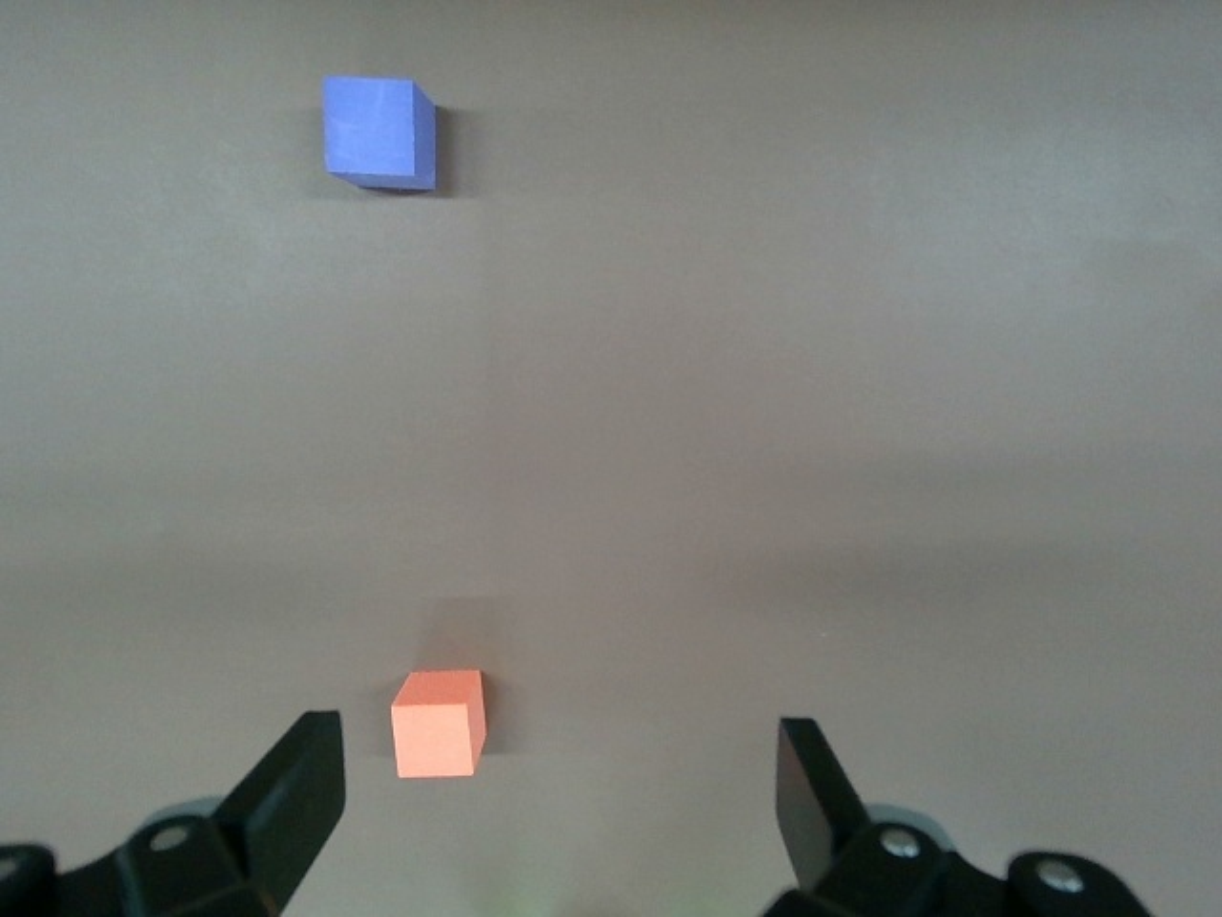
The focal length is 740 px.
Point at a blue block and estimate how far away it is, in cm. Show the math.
Location: (379, 123)
Endpoints: (325, 133), (434, 133)
Size in pixels = 434 − 325 = 109 px
Real size ≈ 7.3 cm
Depth = focal length × real size ÷ size in pixels = 740 × 7.3 ÷ 109 = 49.6 cm
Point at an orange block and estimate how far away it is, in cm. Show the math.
Location: (440, 725)
Endpoints: (439, 671), (439, 776)
Size in pixels = 776 − 671 = 105 px
Real size ≈ 8.2 cm
Depth = focal length × real size ÷ size in pixels = 740 × 8.2 ÷ 105 = 57.8 cm
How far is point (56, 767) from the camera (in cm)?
64.3
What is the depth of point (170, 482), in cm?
59.3
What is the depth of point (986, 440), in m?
0.59
